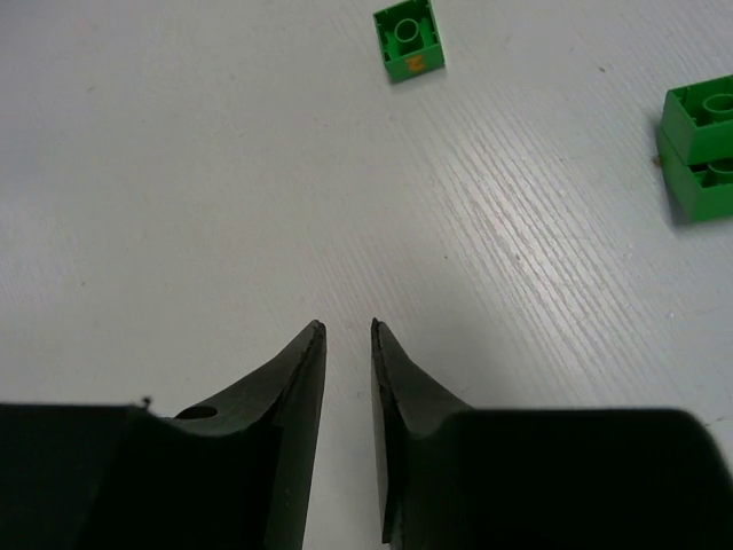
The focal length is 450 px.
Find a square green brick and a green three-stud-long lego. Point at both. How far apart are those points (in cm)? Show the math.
Square green brick: at (701, 188), depth ≈ 18.5 cm
Green three-stud-long lego: at (695, 132), depth ≈ 18.2 cm
Difference in the image plane ≈ 2.3 cm
Depth difference = 18.5 - 18.2 = 0.3 cm
Distance = sqrt(difference in the image plane^2 + depth difference^2) = sqrt(2.3^2 + 0.3^2) = 2.3 cm
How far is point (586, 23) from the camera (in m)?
0.233
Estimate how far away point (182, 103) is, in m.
0.306
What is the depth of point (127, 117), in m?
0.320
